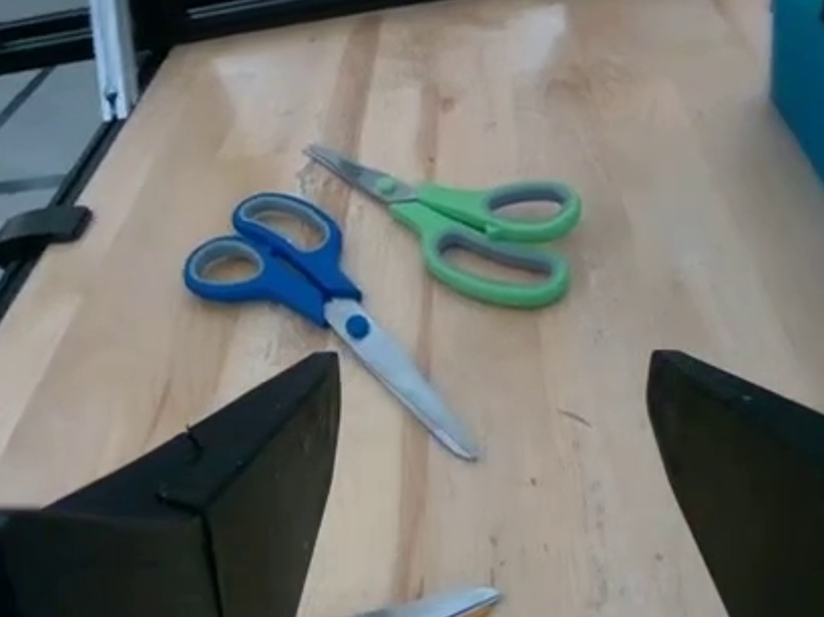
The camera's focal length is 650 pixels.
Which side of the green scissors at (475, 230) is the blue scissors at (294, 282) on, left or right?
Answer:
left
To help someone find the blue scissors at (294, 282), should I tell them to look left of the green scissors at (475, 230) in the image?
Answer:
yes
